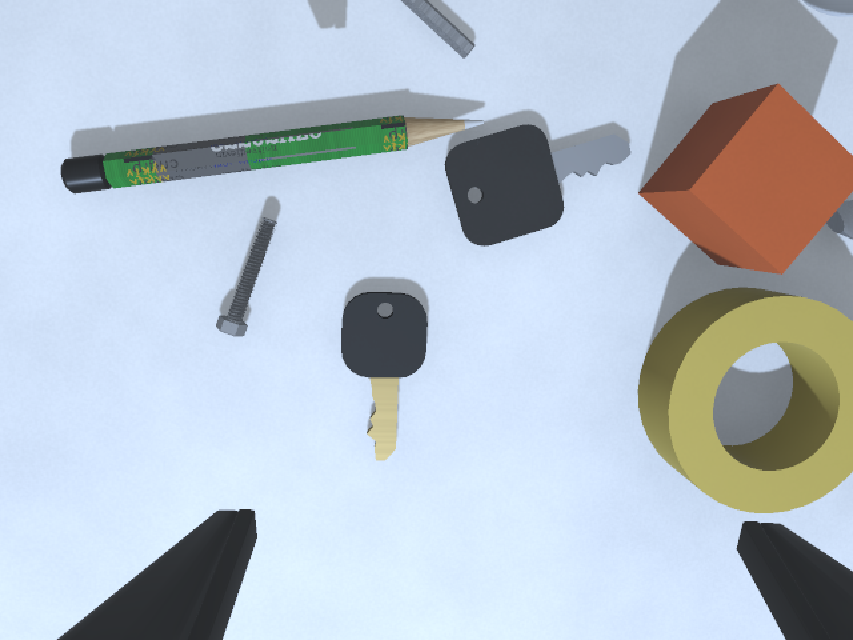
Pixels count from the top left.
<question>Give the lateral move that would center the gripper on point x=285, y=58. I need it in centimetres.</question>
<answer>4 cm left</answer>
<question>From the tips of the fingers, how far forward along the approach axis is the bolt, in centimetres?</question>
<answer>8 cm</answer>
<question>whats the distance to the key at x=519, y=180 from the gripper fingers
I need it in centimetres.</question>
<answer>10 cm</answer>
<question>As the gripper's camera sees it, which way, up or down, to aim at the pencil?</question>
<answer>up</answer>
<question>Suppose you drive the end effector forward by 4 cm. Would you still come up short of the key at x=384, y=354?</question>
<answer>yes</answer>
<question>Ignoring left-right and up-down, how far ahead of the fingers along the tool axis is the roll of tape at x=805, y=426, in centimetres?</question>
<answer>8 cm</answer>
